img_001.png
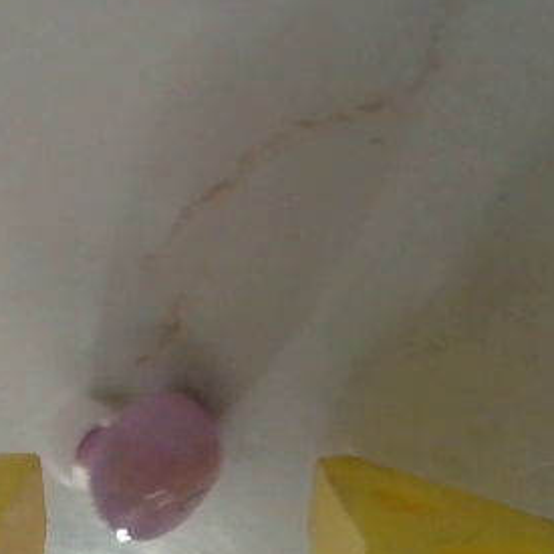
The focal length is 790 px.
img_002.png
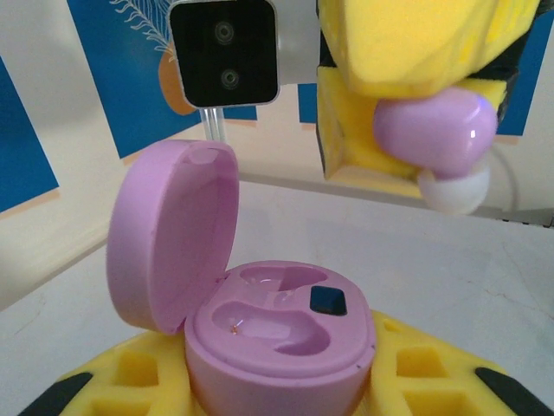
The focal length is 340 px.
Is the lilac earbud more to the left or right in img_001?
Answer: Left.
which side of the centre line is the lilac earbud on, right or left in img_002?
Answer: Right.
